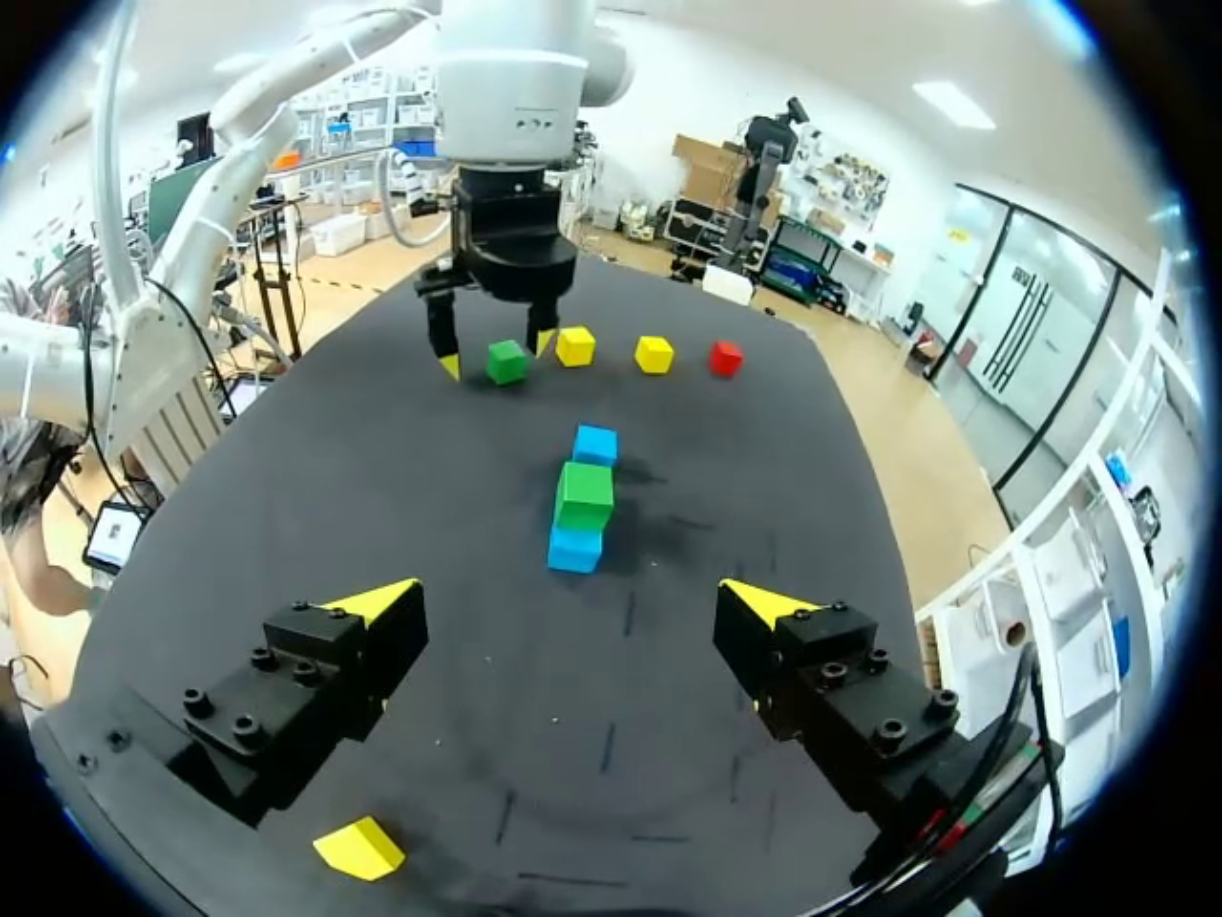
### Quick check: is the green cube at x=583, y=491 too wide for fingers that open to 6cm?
no

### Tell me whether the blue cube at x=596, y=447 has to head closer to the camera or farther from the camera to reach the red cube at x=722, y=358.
farther

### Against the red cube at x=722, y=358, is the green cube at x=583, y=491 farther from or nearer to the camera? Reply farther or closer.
closer

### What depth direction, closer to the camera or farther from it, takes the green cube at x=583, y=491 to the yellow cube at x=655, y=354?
farther

